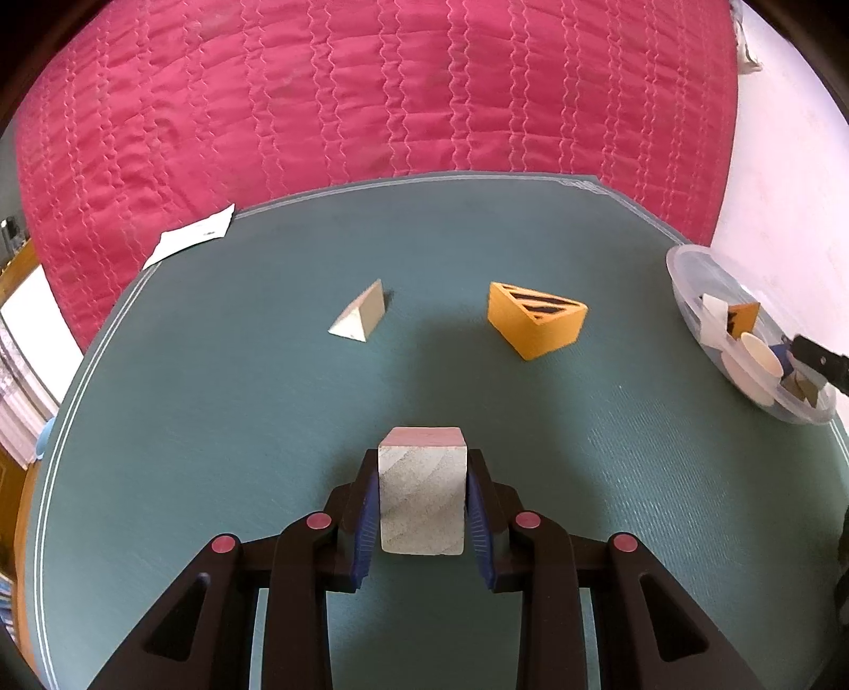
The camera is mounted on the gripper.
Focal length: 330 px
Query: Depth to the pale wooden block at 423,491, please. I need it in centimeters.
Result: approx. 10.4 cm
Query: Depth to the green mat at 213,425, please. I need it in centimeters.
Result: approx. 16.0 cm
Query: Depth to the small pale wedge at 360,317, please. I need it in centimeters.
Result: approx. 18.4 cm
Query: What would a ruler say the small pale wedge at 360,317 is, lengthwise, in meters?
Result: approx. 0.038 m
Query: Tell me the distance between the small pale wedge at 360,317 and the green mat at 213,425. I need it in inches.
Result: approx. 4.3 in
